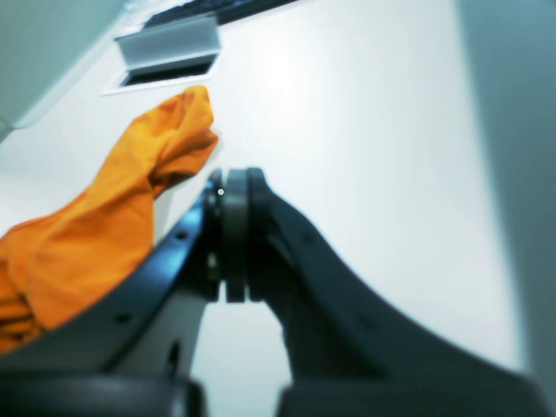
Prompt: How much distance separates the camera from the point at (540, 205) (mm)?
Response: 228 millimeters

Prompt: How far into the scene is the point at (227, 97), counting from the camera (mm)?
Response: 389 millimeters

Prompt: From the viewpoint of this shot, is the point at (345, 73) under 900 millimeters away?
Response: yes

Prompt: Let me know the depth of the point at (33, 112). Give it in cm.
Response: 52 centimeters

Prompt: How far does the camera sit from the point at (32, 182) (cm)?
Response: 39 centimeters

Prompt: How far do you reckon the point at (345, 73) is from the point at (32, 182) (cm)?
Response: 42 centimeters

